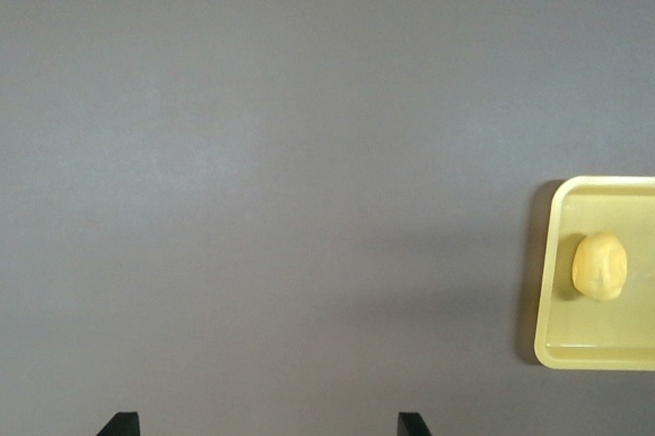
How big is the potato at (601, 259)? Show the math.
True size ≈ 8.9 cm
Edge pixels: (594, 298), (607, 232)
Size in pixels = √((607 − 594)² + (298 − 232)²) = 67 px
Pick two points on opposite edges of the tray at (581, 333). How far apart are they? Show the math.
True size ≈ 26.5 cm
Edge pixels: (594, 176), (594, 368)
Size in pixels = 368 − 176 = 192 px
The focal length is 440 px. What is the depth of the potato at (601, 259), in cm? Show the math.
Distance from the camera = focal length × true size / size in pixels = 440 × 8.9 / 67 = 58.4 cm
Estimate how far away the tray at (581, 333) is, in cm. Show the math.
Distance from the camera = focal length × true size / size in pixels = 440 × 26.5 / 192 = 60.7 cm
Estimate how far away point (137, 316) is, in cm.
63.0
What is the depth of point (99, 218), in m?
0.60
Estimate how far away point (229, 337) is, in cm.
63.1
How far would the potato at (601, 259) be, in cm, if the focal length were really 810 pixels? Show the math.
Distance from the camera = focal length × true size / size in pixels = 810 × 8.9 / 67 = 107.6 cm
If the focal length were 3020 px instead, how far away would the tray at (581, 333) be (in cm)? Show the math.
Distance from the camera = focal length × true size / size in pixels = 3020 × 26.5 / 192 = 416.8 cm
